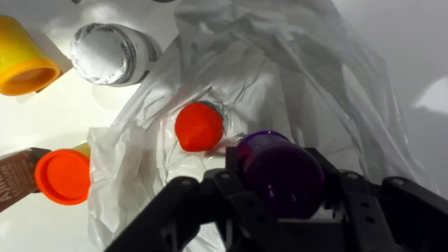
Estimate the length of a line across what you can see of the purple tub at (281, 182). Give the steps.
Physical size ~ 5.9 cm
Edge pixels: (245, 137), (317, 209)
Apparent size = sqrt((317 - 245)**2 + (209 - 137)**2) = 102 px
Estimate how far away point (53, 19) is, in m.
0.242
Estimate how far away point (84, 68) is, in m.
0.166
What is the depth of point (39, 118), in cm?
26.4
